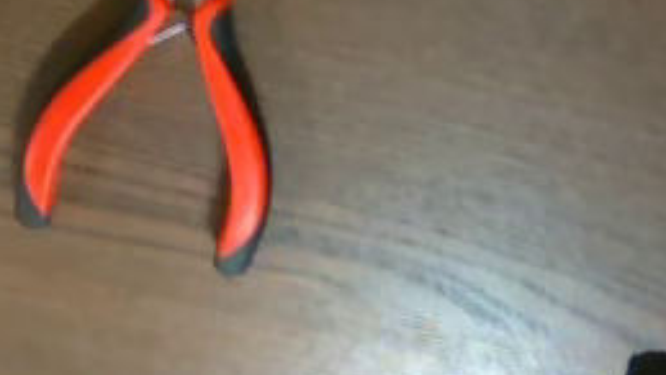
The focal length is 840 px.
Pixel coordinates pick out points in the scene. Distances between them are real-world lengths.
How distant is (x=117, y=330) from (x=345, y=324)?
7.1 centimetres

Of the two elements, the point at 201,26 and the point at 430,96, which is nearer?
the point at 201,26

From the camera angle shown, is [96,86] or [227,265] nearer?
[96,86]

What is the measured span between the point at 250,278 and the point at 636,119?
0.12 m

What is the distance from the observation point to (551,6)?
8.81 inches

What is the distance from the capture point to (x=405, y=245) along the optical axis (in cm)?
25.2

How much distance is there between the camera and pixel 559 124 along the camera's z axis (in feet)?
0.78

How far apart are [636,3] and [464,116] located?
2.05 inches

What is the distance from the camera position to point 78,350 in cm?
26.3

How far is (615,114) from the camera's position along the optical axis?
0.24 m

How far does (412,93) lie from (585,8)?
0.161 feet

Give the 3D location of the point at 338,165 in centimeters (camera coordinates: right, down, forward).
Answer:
(0.1, -0.7, 24.0)

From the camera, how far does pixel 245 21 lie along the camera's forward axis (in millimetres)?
220

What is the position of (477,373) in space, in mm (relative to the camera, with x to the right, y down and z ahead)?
(42, 56, 272)

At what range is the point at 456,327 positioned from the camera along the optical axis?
0.27 meters

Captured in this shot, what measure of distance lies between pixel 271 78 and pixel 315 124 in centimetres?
1.8

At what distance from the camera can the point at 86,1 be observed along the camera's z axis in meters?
0.21

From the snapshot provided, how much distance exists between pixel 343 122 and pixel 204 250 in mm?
57

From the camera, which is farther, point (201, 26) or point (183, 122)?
point (183, 122)

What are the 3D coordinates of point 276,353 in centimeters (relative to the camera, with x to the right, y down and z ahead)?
(-1.8, 5.1, 26.6)

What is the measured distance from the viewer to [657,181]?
0.25 m
